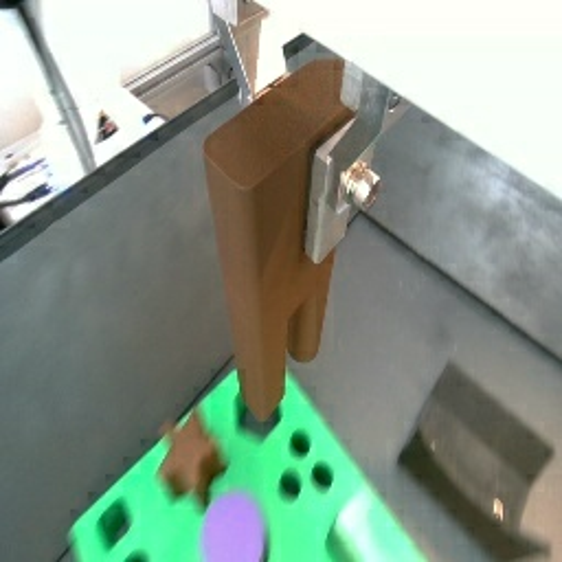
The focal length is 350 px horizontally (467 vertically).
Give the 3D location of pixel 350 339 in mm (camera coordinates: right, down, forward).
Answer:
(102, 56, 463)

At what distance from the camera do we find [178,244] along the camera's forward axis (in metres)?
0.403

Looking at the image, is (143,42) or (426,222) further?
(143,42)

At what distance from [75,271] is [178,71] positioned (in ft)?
2.162

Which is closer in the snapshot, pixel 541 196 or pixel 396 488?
pixel 396 488

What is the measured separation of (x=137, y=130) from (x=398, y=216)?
0.429 m

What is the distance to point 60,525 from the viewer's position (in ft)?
1.111

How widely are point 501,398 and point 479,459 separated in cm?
7.8

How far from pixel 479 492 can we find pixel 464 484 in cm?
6.3

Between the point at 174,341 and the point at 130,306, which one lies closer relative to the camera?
the point at 130,306

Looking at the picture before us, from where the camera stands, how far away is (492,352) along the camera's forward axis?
0.453 m

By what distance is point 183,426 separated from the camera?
0.305m

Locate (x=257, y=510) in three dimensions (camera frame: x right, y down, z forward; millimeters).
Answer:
(-13, 137, 274)

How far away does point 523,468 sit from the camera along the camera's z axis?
0.371m

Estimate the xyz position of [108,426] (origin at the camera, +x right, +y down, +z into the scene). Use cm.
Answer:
(-17.6, 11.4, 36.2)

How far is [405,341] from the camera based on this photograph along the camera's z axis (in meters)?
0.461

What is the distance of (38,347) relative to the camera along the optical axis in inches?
12.91

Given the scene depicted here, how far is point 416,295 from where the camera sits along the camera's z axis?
0.498 meters

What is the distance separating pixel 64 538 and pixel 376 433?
0.341m

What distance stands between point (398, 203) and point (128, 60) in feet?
2.245

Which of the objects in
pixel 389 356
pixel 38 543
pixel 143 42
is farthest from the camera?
pixel 143 42

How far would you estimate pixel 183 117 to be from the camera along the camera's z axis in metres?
0.413

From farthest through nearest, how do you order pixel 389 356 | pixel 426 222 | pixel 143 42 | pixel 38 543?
pixel 143 42, pixel 426 222, pixel 389 356, pixel 38 543
